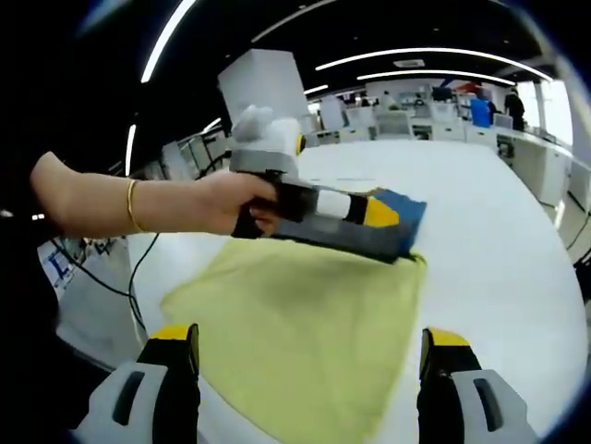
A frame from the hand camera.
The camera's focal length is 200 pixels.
Question: Is the garment @ <406, 208> less than 20 inches out from the lens? (Y/N)
Answer: Y

Question: closer to camera: the spot at pixel <233, 395> or the yellow cloth @ <295, 324>?
Answer: spot at pixel <233, 395>

Question: Which one is deeper in the image, the spot at pixel <322, 160> or the spot at pixel <267, 105>?
Answer: spot at pixel <267, 105>

Question: What's the distance between the garment @ <406, 208> and the yellow cloth @ <295, 324>? (in inches) Just the number.
Answer: 10.0

